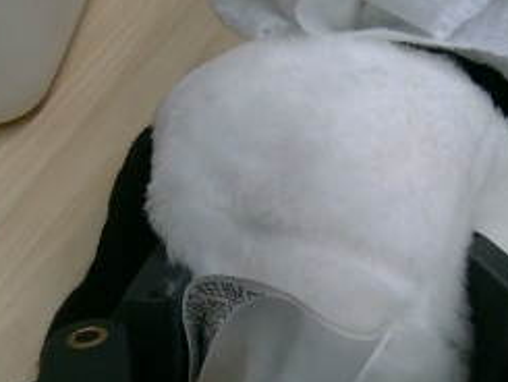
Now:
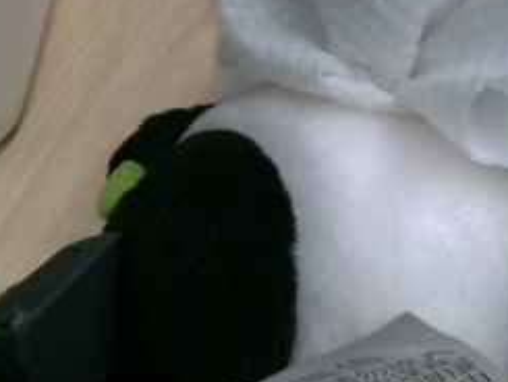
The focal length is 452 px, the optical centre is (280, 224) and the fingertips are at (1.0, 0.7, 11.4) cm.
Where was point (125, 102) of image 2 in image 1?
[157, 91]
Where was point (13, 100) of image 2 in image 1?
[44, 72]
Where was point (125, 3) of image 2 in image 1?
out of view
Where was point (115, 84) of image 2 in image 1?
[148, 72]
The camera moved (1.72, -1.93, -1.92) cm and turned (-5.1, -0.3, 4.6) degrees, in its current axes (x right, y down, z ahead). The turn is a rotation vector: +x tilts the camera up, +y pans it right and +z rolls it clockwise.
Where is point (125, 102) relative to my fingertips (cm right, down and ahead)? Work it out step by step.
In image 1: (157, 91)
Lens distortion: small
Without the rotation = (157, 91) rotated by (5.1, 0.3, -4.6) degrees = (144, 57)
Parallax in y = 57 - 102 = -45 px
Pixels from centre = 57 - 224 = -167 px
Depth = (focal length × move down - pixels from centre × move ahead) / parallax = (452 × (-1.93) - (-167) × (-1.92)) / (-45) = (-872.36 - 320.64) / (-45) = -1193 / (-45) = 26.5 cm
Right of the camera = (x - centre x) × depth / focal length = (125 - 280) × 26.5 / 452 = -9.1 cm
Down from the camera = (y - centre y) × depth / focal length = (102 - 224) × 26.5 / 452 = -7.2 cm
From the fingertips = (right, down, depth) - fingertips = (-9.1, -7.2, 26.5) - (1.0, 0.7, 11.4) = (-10.1, -7.9, 15.1) cm
Would closing now pinch that exact spot? no
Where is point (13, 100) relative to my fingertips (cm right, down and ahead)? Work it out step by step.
In image 1: (44, 72)
Lens distortion: small
Without the rotation = (44, 72) rotated by (5.1, 0.3, -4.6) degrees = (26, 47)
Parallax in y = 47 - 100 = -53 px
Pixels from centre = 47 - 224 = -177 px
Depth = (focal length × move down - pixels from centre × move ahead) / parallax = (452 × (-1.93) - (-177) × (-1.92)) / (-53) = (-872.36 - 339.84) / (-53) = -1212.2 / (-53) = 22.9 cm
Right of the camera = (x - centre x) × depth / focal length = (13 - 280) × 22.9 / 452 = -13.5 cm
Down from the camera = (y - centre y) × depth / focal length = (100 - 224) × 22.9 / 452 = -6.3 cm
From the fingertips = (right, down, depth) - fingertips = (-13.5, -6.3, 22.9) - (1.0, 0.7, 11.4) = (-14.5, -7.0, 11.5) cm
Would closing now pinch that exact spot? no
